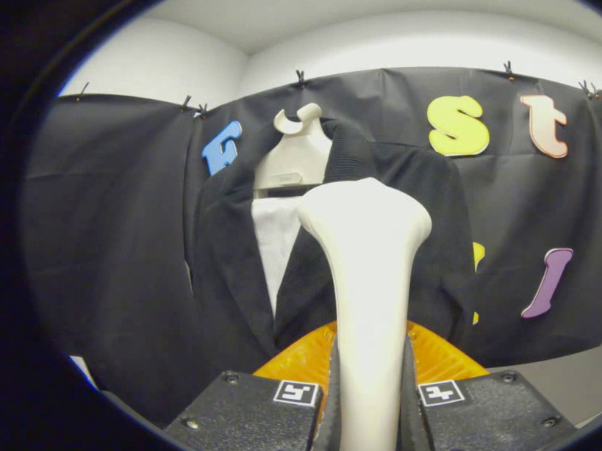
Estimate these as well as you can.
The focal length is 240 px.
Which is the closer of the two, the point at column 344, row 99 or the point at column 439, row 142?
the point at column 439, row 142

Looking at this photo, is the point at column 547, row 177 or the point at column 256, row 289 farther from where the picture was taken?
the point at column 547, row 177

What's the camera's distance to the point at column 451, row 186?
about 21.1cm

